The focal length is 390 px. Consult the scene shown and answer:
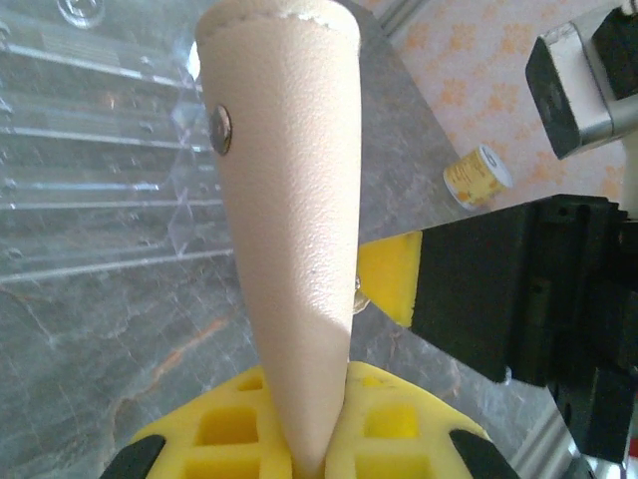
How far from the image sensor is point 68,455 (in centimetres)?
16.3

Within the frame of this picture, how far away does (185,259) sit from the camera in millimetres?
242

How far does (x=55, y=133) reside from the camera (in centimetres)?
18.8

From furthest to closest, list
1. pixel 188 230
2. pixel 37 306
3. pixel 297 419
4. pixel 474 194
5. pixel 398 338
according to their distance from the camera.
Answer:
pixel 474 194
pixel 398 338
pixel 188 230
pixel 37 306
pixel 297 419

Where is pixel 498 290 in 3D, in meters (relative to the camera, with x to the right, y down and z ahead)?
(0.058, 0.016, 0.123)

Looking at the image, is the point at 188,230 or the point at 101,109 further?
the point at 188,230

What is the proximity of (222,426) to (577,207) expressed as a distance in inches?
4.53

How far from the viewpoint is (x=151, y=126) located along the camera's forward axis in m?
0.216

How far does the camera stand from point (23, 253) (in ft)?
0.616

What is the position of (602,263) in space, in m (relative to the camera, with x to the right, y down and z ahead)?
(0.085, 0.007, 0.115)

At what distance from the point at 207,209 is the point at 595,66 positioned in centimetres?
22.3

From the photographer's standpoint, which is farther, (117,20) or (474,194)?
(474,194)

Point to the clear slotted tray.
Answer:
[90,150]

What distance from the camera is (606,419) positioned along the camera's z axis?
0.321 feet

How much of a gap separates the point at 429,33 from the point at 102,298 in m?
0.762

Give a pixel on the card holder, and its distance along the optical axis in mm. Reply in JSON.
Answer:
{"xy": [289, 250], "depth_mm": 57}

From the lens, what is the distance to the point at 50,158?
19.8 centimetres

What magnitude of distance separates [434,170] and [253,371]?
0.532 metres

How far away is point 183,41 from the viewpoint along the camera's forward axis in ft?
0.702
